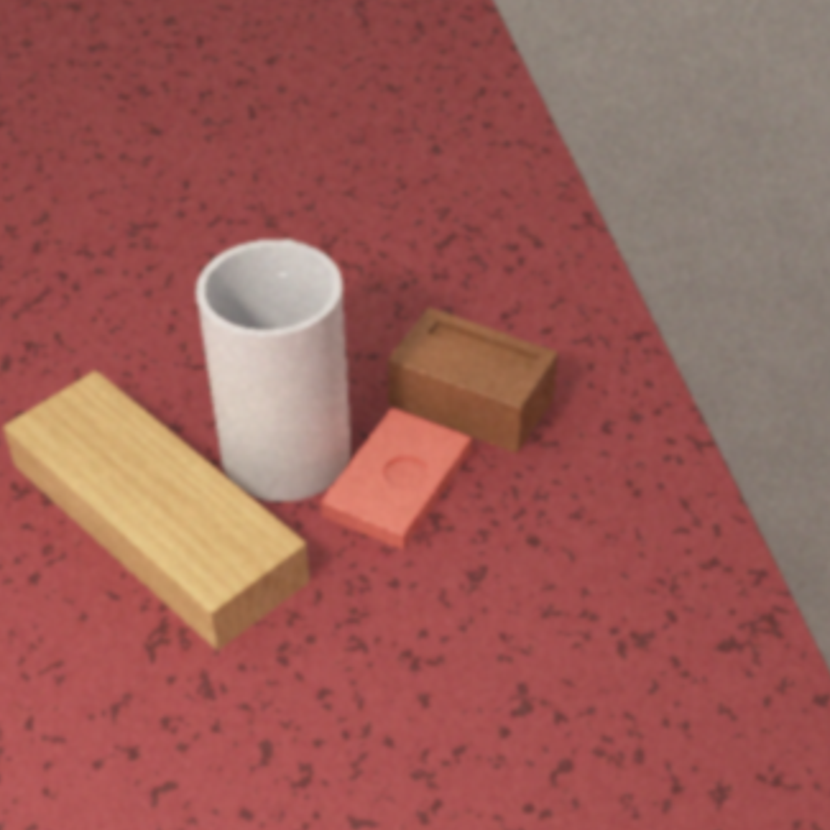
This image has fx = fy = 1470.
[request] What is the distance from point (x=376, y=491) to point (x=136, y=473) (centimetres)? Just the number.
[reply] 11.5
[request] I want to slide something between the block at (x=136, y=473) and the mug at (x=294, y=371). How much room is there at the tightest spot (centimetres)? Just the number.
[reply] 1.5
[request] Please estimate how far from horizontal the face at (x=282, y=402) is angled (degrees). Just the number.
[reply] 90
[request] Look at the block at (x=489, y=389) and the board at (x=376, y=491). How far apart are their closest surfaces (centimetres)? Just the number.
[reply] 1.0
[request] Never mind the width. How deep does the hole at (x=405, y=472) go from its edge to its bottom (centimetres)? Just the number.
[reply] 0.3
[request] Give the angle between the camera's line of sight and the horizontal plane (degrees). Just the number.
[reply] 46
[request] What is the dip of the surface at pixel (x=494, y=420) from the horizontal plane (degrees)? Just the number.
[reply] 90
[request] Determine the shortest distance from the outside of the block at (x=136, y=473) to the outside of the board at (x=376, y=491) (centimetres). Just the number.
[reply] 3.2
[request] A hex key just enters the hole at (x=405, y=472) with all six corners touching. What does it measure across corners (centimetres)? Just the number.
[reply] 2.3
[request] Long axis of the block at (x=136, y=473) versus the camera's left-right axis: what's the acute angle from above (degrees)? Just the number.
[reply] 45
